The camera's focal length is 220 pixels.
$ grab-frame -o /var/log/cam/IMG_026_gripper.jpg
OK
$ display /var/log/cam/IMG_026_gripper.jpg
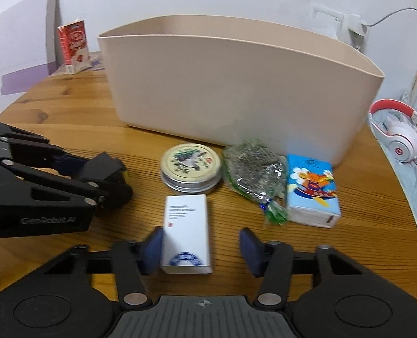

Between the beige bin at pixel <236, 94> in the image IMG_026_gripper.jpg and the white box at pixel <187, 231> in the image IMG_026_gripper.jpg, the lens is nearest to the white box.
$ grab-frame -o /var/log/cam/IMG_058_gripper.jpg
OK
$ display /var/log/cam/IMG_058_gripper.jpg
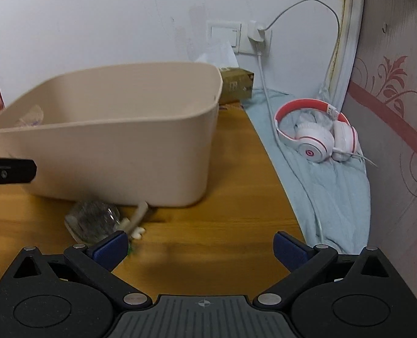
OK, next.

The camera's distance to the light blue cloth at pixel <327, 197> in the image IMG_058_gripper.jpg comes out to 16.8 in.
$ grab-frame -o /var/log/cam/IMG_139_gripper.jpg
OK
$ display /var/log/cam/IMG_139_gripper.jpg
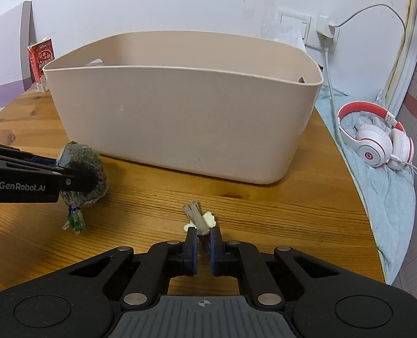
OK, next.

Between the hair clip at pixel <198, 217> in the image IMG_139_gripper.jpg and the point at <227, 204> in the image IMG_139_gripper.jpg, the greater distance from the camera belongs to the point at <227, 204> in the image IMG_139_gripper.jpg.
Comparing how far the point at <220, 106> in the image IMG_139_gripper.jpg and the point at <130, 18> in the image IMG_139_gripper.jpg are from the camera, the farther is the point at <130, 18> in the image IMG_139_gripper.jpg.
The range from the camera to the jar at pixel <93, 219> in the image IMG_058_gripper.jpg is 8.1 in.
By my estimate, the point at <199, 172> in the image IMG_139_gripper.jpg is 9.1 in from the camera.
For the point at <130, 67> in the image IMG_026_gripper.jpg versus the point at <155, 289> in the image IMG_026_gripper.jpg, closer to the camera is the point at <155, 289> in the image IMG_026_gripper.jpg.
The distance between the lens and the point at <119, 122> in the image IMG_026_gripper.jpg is 11.2 in.
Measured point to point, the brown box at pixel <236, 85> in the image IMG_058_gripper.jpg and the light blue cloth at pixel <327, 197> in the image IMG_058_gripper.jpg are 12.1 in apart.
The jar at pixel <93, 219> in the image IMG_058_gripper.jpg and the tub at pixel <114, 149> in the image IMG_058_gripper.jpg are 3.1 in apart.
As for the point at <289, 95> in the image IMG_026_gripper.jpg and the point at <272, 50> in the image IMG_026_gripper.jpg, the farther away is the point at <289, 95> in the image IMG_026_gripper.jpg.
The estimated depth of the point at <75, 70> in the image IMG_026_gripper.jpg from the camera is 17.8 in.
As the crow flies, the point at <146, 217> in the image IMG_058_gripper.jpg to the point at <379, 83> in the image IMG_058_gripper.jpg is 24.4 in.
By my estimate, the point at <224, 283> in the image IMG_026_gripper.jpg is 5.6 in from the camera.
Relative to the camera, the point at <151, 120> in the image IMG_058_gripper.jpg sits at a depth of 6.6 in.
